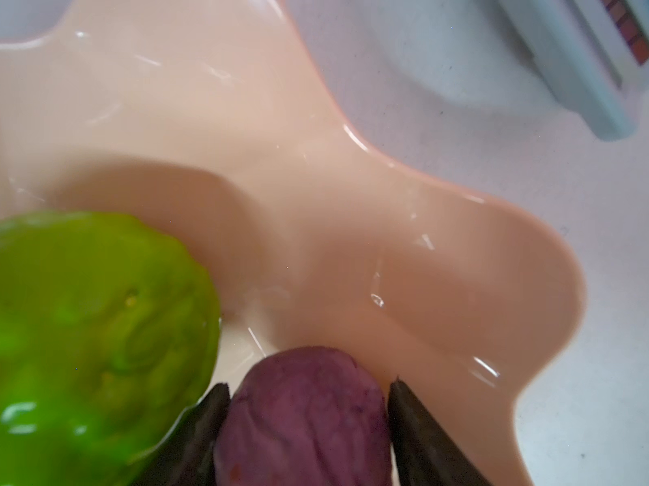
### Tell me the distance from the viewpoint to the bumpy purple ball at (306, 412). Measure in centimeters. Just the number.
7.2

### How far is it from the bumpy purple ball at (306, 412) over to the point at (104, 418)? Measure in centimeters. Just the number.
4.9

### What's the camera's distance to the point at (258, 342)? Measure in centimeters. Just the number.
11.9

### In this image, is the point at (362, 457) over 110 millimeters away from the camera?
no

